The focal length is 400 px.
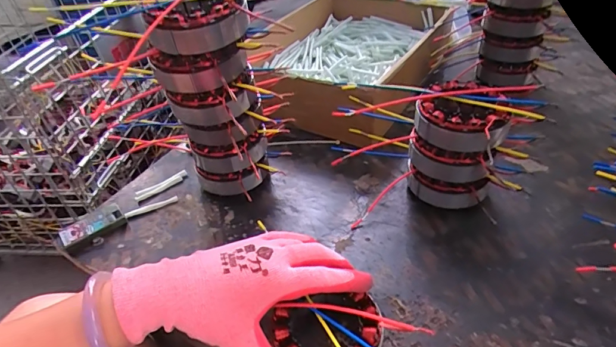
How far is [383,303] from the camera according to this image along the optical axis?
35.4 cm

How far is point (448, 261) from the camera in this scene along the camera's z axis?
38.3 cm

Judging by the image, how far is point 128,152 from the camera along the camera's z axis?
1054 millimetres

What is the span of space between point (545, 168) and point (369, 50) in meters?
0.32

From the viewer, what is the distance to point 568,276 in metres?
0.36

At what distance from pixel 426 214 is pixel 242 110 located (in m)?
0.23

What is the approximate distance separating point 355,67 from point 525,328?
1.316 feet

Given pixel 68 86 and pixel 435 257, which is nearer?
pixel 435 257

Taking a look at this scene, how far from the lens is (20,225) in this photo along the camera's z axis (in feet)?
3.34

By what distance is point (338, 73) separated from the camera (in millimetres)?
587

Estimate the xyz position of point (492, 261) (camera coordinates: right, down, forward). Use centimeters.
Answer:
(17.6, 8.4, 38.0)

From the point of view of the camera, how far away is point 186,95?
14.17 inches

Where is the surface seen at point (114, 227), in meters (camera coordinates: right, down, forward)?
(-0.219, 0.061, 0.446)

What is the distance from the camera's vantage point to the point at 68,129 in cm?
121.8

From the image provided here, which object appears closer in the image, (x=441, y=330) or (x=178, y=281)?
(x=178, y=281)

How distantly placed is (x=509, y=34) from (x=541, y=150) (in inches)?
6.96

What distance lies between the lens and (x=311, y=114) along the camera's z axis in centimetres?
51.6

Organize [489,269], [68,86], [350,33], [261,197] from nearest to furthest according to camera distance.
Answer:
[489,269] < [261,197] < [350,33] < [68,86]

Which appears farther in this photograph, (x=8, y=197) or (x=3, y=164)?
(x=3, y=164)

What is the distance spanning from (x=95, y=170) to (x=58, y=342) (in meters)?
0.84

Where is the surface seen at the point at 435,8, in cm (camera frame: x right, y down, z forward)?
(21.1, -27.3, 66.2)

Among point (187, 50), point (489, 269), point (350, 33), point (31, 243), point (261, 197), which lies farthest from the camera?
point (31, 243)

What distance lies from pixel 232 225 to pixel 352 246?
13.6cm
